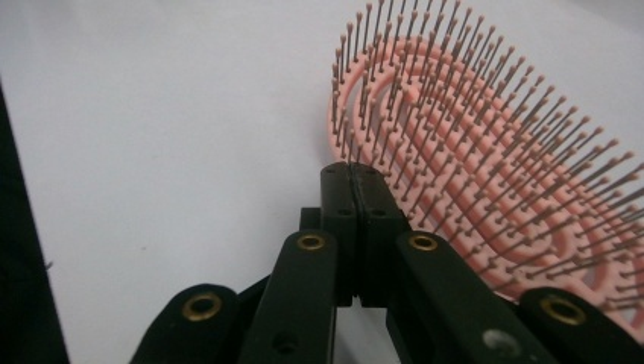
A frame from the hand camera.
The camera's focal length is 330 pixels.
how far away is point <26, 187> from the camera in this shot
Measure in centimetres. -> Approximately 12.4 centimetres
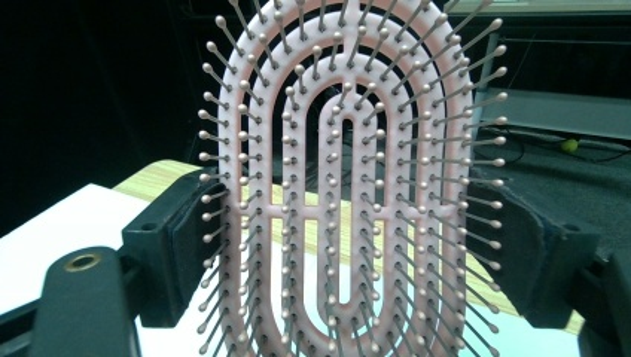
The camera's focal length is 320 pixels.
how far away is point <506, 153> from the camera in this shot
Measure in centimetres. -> Approximately 167.6 centimetres
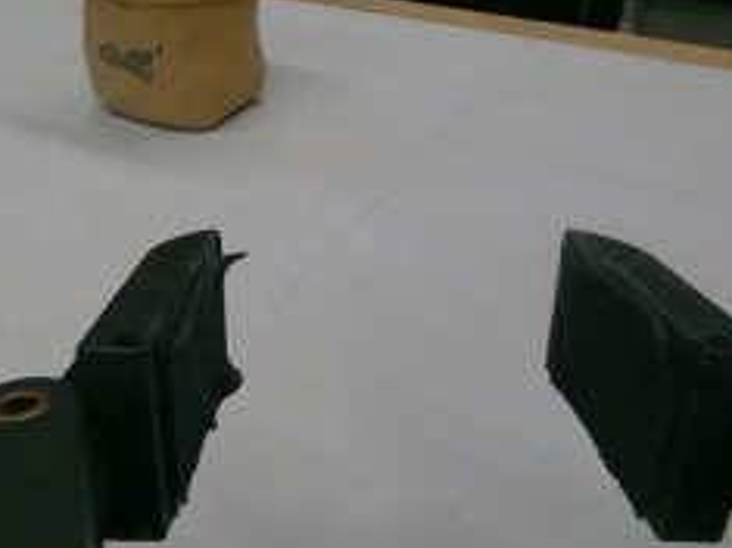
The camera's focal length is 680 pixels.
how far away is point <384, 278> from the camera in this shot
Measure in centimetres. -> Approximately 22.6 centimetres
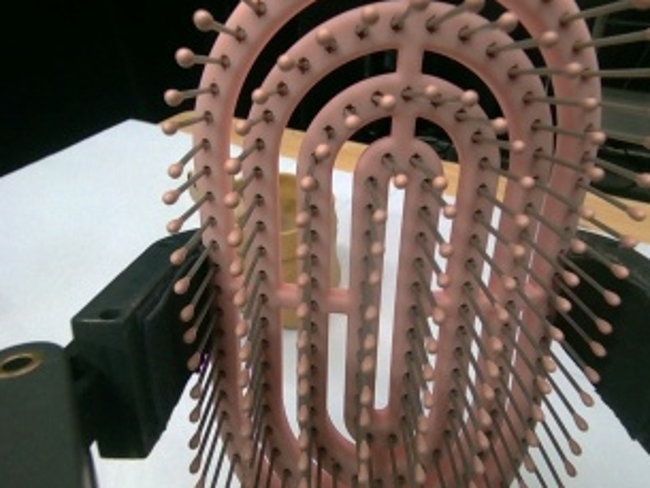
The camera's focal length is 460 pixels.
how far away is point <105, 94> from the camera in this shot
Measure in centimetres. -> Approximately 136.1 centimetres
